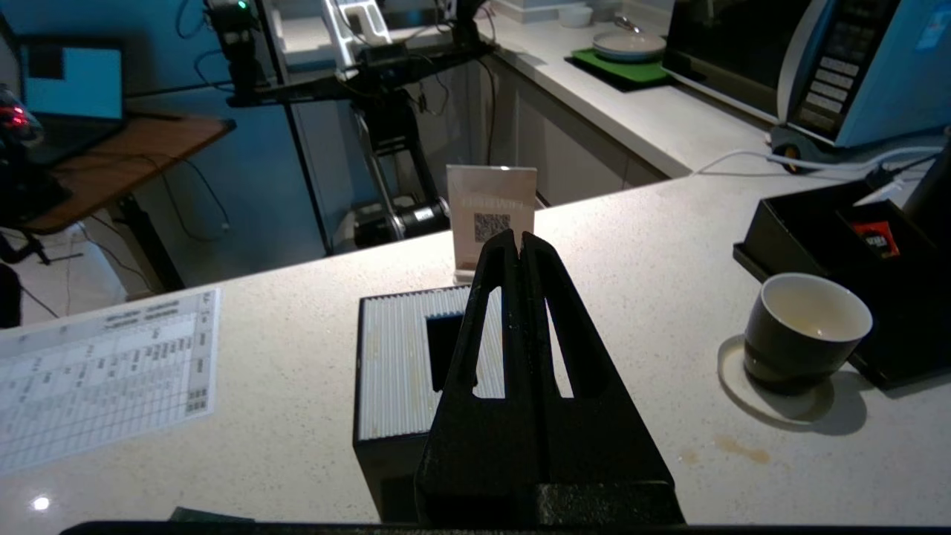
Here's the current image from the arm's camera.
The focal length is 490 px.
From end to end, how long is the cup?
1. 25.7 cm
2. 11.9 cm
2
Work out how far the cup is from the black tissue box.
1. 20.4 cm
2. 34.3 cm
2
Which is closest to the camera between the cup and the black tissue box?
1. the cup
2. the black tissue box
2
